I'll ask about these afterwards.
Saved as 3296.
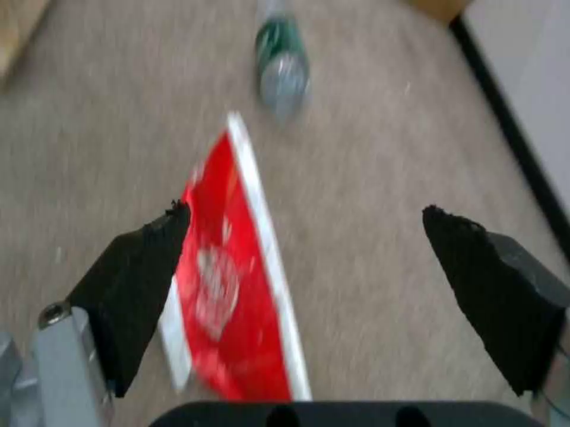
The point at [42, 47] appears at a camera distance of 23.7 centimeters.
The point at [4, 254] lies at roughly 18.1 centimeters from the camera.
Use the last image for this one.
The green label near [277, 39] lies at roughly 32.6 centimeters from the camera.
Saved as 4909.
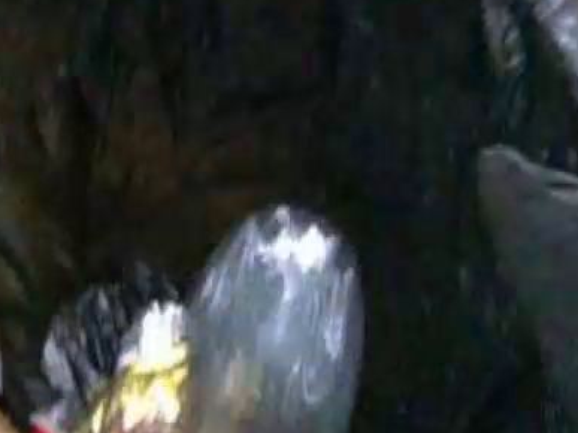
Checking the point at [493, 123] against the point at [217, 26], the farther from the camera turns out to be the point at [217, 26].
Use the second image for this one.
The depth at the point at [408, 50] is 22.8 centimeters.
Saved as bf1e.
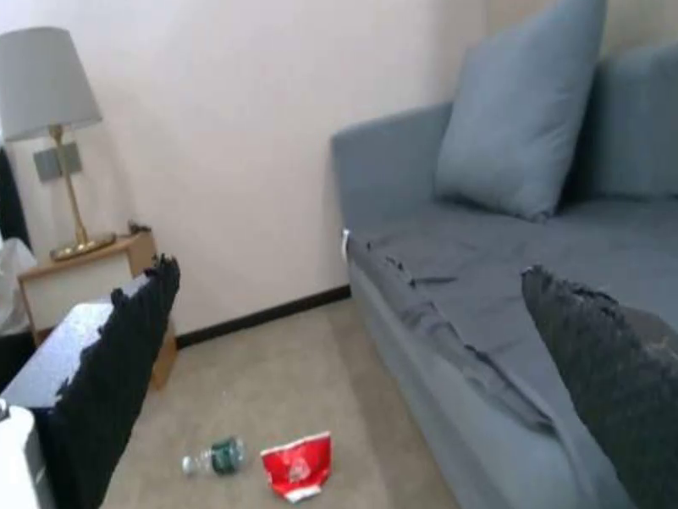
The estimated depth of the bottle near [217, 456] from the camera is 102.3 centimeters.
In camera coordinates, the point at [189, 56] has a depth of 169.0 centimeters.
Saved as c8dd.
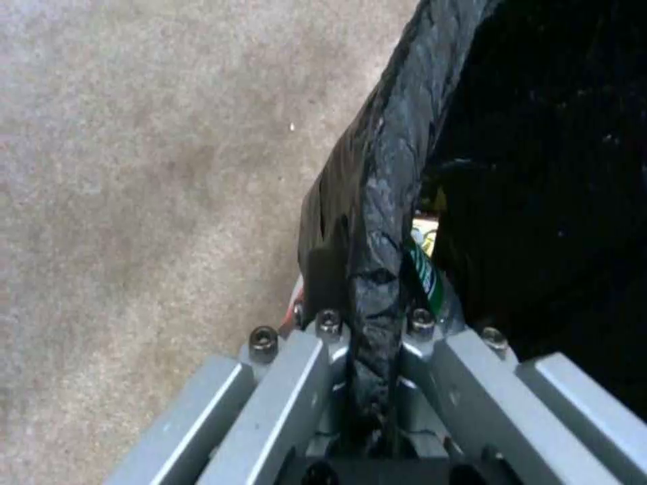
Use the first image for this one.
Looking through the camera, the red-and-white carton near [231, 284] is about 19.9 centimeters away.
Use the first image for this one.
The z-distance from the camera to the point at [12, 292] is 17.7 centimeters.
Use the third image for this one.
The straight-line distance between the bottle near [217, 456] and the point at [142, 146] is 112.9 centimeters.
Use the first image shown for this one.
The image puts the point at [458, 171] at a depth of 60.6 centimeters.
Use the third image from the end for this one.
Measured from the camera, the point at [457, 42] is 21.2 centimeters away.
